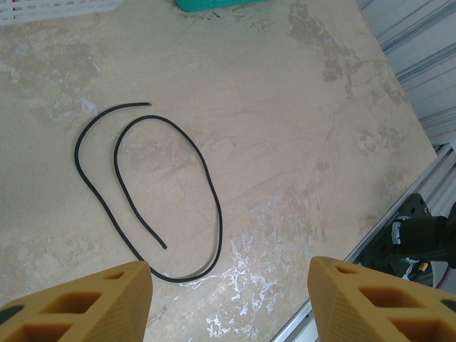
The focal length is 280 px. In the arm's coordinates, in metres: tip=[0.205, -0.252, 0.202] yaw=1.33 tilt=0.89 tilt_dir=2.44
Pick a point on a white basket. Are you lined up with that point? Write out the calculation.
White basket: at (24, 12)
Going straight down, the gripper lands at: (128, 262)
Gap right in the picture ≈ -0.113 m
Gap up in the picture ≈ 0.203 m
Picture right, in the arm's axes = (cos(yaw), sin(yaw)) = (cos(1.33), sin(1.33)) = (0.238, 0.971)
Picture up, in the arm's axes = (-sin(yaw), cos(yaw)) = (-0.971, 0.238)
Move = gap right × picture right + gap up × picture up = -0.113 × (0.238, 0.971) + 0.203 × (-0.971, 0.238) = (-0.224, -0.061) m
Target = tip + move = (0.205, -0.252) + (-0.224, -0.061) = (-0.019, -0.313) m
Length of the move = √((-0.224)² + (-0.061)²) = 0.232 m
Lined up (within 0.02 m)? 0.232 ≥ 0.02, so no
